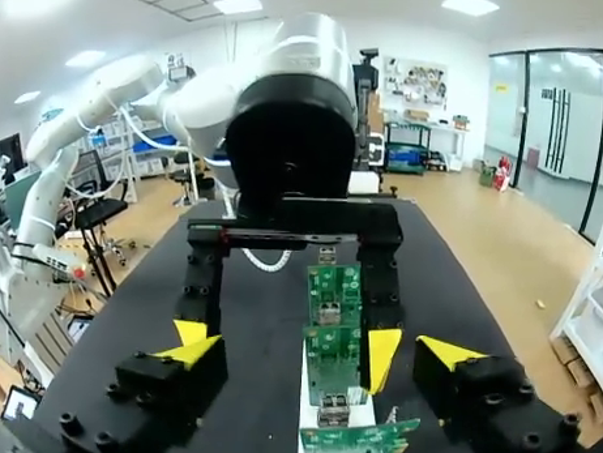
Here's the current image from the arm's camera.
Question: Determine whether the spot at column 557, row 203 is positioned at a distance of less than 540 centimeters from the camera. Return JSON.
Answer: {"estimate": true}

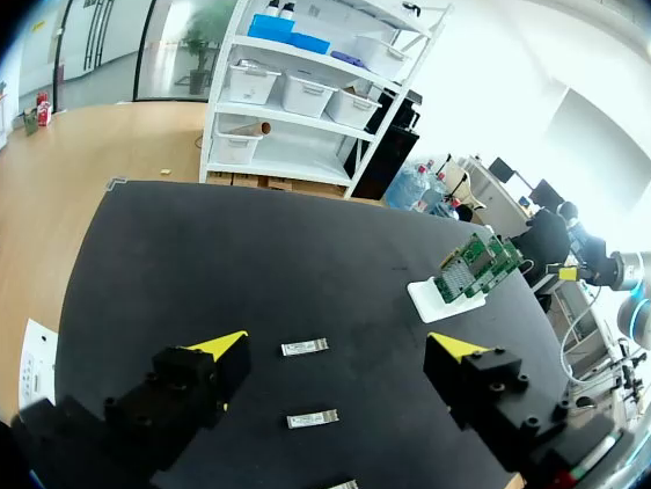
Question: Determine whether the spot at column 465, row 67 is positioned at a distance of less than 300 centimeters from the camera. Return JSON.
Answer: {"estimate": true}

